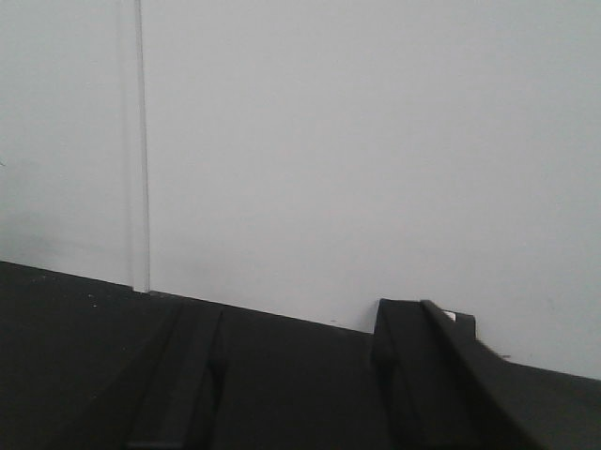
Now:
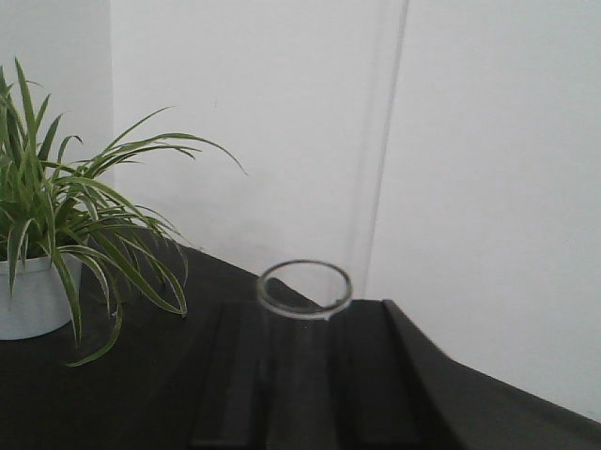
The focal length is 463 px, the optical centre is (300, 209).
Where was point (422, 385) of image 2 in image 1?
on the gripper
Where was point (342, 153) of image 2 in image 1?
[105, 134]
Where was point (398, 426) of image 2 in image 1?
on the gripper
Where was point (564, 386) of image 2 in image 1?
[311, 305]
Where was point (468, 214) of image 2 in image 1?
[223, 179]
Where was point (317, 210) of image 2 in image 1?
[90, 192]
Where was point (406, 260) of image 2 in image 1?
[179, 227]
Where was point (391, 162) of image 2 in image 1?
[152, 139]
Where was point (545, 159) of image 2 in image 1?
[271, 127]
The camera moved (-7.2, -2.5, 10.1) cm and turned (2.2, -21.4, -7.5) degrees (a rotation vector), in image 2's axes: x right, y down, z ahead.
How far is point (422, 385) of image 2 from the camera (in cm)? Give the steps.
Match in image 1: it moves with the camera, so can't triangulate
Depth ≈ 7.9 cm
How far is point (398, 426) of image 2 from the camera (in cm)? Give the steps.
Match in image 1: it moves with the camera, so can't triangulate
Depth ≈ 7.6 cm
